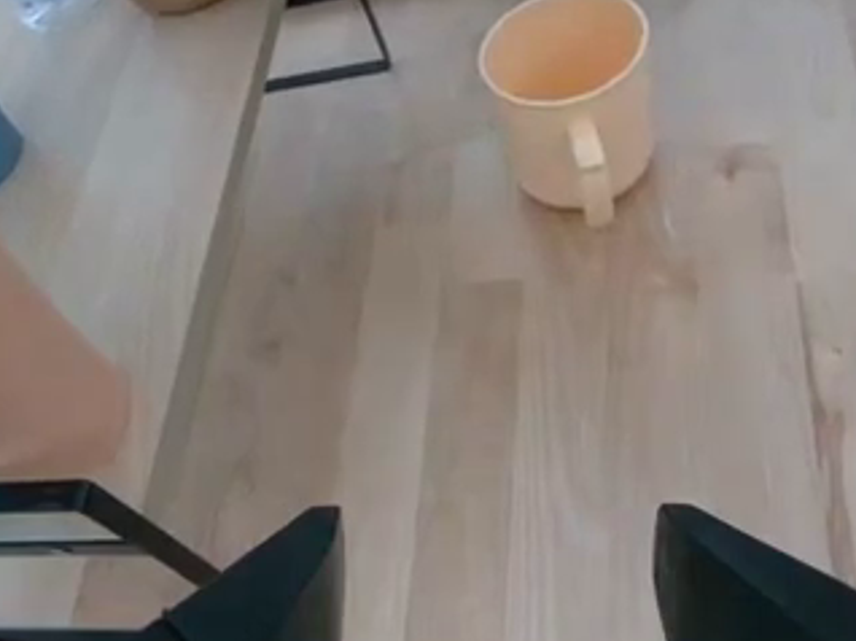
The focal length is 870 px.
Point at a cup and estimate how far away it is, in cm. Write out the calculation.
Pixel: (563, 65)
Opposite edges: (498, 110), (649, 103)
Apparent size = sqrt((649 - 498)^2 + (110 - 103)^2) = 151 px
Physical size ≈ 7.7 cm
Depth = focal length * physical size / apparent size = 870 * 7.7 / 151 = 44.4 cm
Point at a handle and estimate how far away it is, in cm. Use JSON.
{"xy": [582, 130], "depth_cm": 42.4}
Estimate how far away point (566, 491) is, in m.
0.419
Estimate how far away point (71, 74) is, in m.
0.451
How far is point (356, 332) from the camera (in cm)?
50.5
